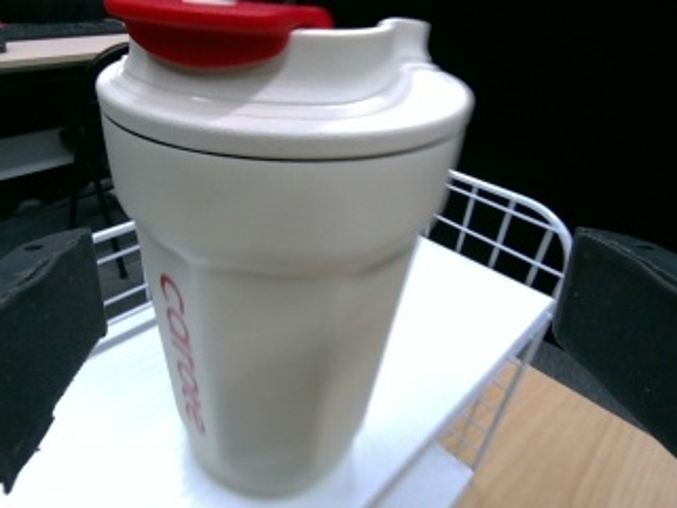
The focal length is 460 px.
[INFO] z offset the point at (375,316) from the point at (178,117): 42 mm
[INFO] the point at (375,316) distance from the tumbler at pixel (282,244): 43 mm
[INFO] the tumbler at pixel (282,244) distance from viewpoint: 96 mm
